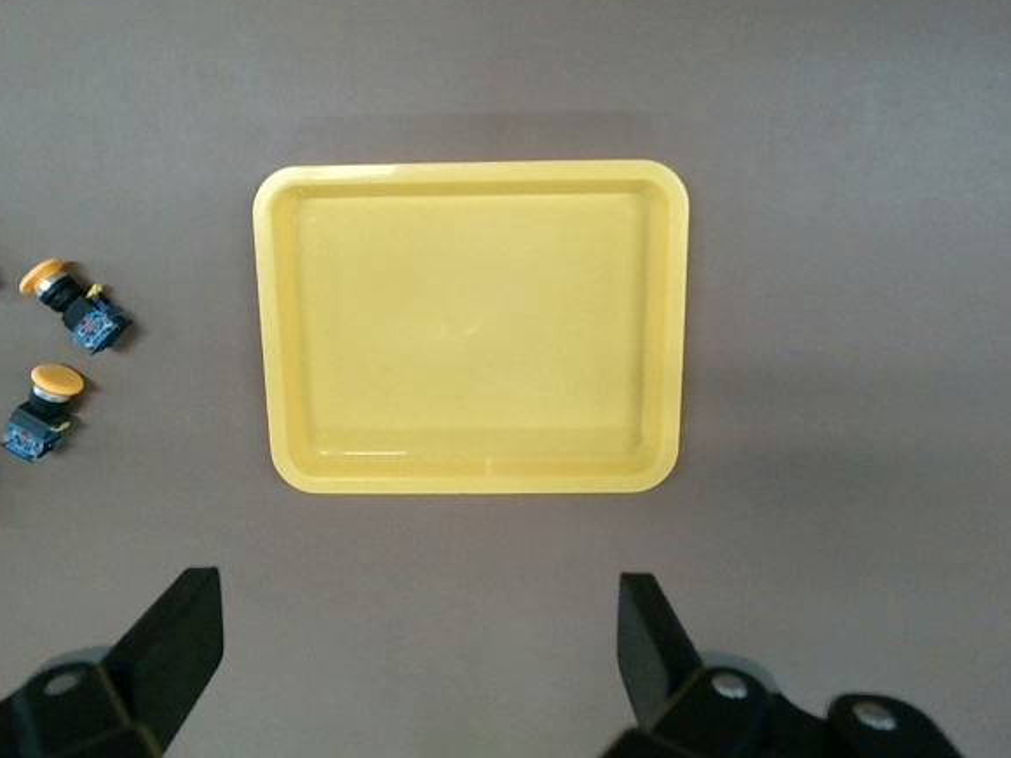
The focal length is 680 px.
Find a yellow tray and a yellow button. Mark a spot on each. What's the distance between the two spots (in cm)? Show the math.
Yellow tray: pixel (471, 321), depth: about 55.9 cm
Yellow button: pixel (56, 379), depth: about 55.4 cm
Gap in the image plane: about 34.7 cm
Depth gap = 55.9 - 55.4 = 0.5 cm
Straight-line distance = sqrt(gap in the image plane^2 + depth gap^2) = sqrt(34.7^2 + 0.5^2) = 34.7 cm
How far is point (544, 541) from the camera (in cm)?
59.3
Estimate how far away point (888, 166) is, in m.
0.52
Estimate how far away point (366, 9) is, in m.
0.52
